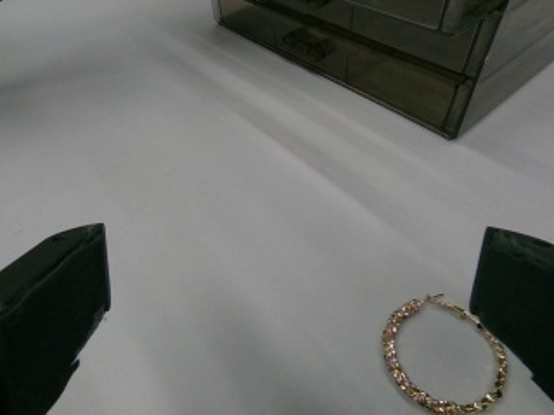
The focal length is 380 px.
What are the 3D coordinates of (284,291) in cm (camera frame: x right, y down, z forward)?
(0.3, 3.7, 16.8)

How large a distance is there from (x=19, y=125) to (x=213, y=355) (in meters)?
0.24

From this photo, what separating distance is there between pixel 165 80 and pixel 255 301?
0.20 meters

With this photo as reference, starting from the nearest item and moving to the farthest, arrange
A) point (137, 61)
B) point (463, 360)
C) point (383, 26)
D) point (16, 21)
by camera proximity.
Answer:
point (463, 360)
point (383, 26)
point (137, 61)
point (16, 21)

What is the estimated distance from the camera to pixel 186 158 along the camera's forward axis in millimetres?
229

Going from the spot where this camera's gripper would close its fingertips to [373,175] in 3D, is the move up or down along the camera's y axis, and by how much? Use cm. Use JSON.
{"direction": "up", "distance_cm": 2.4}

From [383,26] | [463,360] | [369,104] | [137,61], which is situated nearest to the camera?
[463,360]

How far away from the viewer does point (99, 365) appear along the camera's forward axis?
6.02 inches

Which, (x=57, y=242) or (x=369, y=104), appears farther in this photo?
(x=369, y=104)

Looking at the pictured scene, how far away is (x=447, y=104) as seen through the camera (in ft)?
0.68

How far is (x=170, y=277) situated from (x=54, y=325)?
4.54 inches

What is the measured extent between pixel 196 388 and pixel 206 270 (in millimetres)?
52

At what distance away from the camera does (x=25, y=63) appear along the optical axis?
1.080ft

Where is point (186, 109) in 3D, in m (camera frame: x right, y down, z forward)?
(-0.064, -0.069, 0.260)

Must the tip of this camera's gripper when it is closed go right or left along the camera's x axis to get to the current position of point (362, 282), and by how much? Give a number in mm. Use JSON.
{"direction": "right", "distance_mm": 36}

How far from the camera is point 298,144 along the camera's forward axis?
8.93 inches

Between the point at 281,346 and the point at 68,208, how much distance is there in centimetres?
14.7

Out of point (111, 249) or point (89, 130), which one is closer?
point (111, 249)

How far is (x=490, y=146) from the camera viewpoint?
0.698 ft

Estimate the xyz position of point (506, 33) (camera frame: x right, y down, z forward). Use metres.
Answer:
(0.104, -0.079, 0.177)

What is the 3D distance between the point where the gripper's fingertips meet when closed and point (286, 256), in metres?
0.07

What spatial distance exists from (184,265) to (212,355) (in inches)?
1.83

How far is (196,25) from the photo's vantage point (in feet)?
1.12

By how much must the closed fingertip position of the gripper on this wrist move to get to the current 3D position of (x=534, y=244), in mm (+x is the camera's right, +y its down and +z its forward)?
(51, 1, -34)

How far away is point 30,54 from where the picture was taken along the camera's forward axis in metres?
0.34

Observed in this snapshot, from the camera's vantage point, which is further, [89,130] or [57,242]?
[89,130]

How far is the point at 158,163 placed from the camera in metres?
0.23
